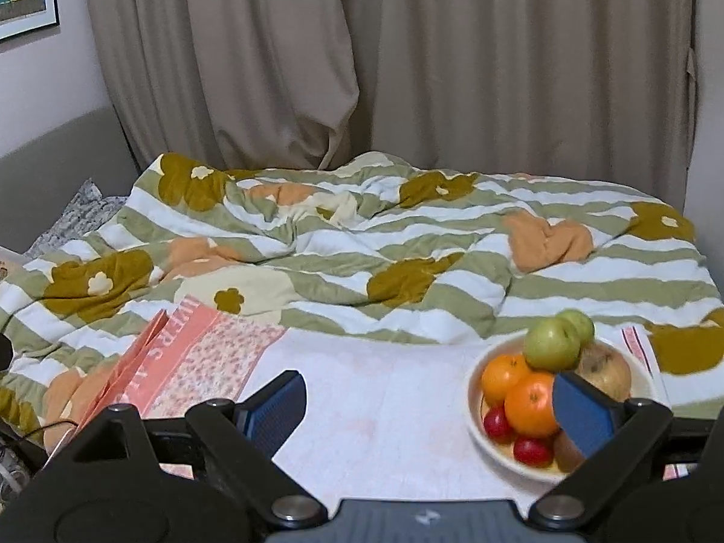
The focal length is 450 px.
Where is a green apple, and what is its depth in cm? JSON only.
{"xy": [552, 345], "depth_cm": 40.6}
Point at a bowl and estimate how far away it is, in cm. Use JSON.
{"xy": [502, 456], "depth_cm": 36.5}
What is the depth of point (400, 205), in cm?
127.9
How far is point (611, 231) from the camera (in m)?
1.072
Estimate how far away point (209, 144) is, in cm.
154.0
